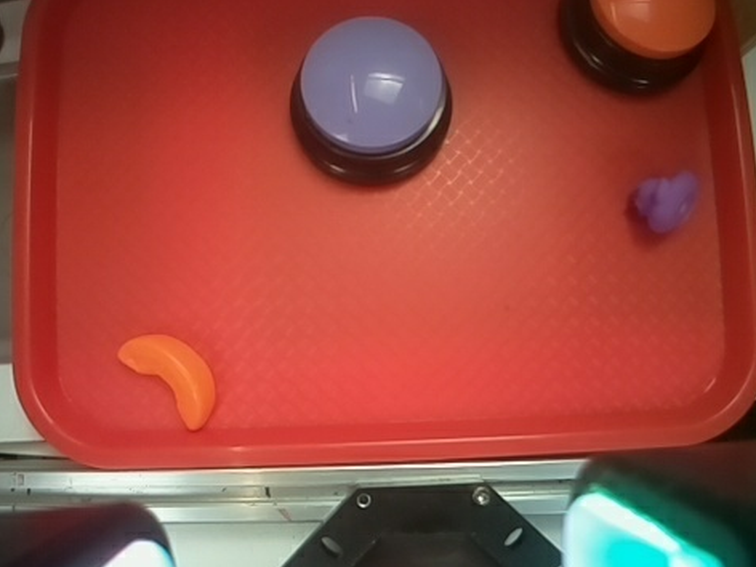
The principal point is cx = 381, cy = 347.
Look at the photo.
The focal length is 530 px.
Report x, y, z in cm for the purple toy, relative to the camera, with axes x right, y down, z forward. (16.1, -8.2, 29.3)
